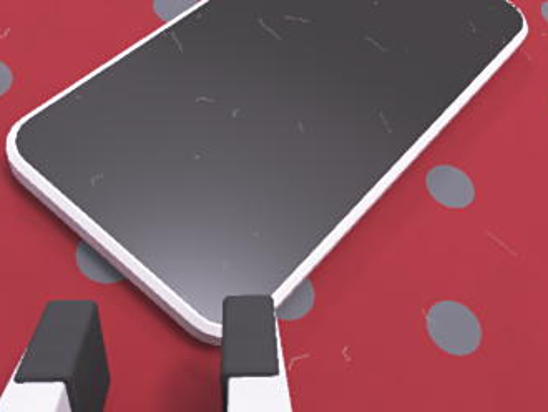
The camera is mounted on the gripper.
Quick one: depth of the phone at (266, 115)? Report lengths in metres. Leave out the unit.
0.159

Quick one: depth of the surface at (349, 314)? Report lengths in metres. Leave out the unit.
0.144

Quick one: depth of the surface at (118, 117)? Report lengths in metres. Leave out the unit.
0.149

Quick one: depth of the surface at (454, 329)? Report lengths in metres. Leave out the unit.
0.148

Quick one: depth of the surface at (32, 213)? Report lengths in metres. Leave out the unit.
0.140

Quick one: depth of the surface at (538, 113)? Report lengths in metres. Leave out the unit.
0.194

Distance from the phone at (266, 115) to the surface at (32, 213)? Report lengths in metres. Leave out the unit.
0.060

Estimate how far from the lens the surface at (4, 68) is. Report lengths in metres. Leave out the unit.
0.159

